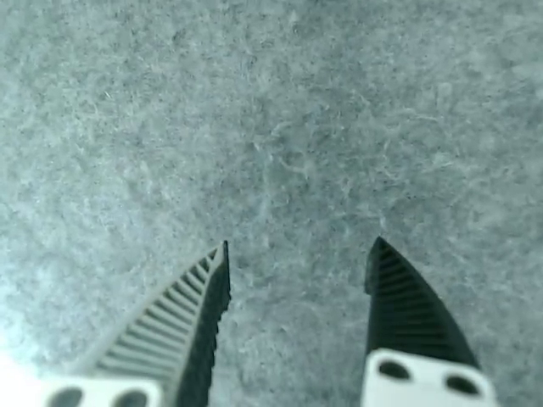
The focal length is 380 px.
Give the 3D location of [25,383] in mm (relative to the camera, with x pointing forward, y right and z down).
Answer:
(167, -107, 78)

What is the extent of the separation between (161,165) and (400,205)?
109mm

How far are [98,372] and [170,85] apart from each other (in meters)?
0.135

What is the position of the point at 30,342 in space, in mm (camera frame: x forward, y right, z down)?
(169, -106, 61)

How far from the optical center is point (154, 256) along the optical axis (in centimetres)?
17.1

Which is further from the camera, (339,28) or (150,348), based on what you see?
(339,28)

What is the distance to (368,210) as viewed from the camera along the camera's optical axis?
0.559ft

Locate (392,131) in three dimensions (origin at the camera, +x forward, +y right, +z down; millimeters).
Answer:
(174, 55, -33)

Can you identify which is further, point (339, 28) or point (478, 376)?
point (339, 28)

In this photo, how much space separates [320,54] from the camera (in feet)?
0.583

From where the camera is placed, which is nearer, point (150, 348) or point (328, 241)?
point (150, 348)

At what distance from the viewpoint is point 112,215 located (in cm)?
17.3

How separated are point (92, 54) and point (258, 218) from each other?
110 mm

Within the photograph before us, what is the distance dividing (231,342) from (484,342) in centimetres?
10.9

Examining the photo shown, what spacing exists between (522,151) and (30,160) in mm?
223

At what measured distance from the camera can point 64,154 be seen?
17.7 cm

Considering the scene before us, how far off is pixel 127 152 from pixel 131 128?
11 mm

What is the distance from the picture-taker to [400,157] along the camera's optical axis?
6.80 inches

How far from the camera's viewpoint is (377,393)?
0.225ft

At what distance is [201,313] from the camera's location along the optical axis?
9.7 centimetres

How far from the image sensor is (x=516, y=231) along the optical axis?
0.555 feet
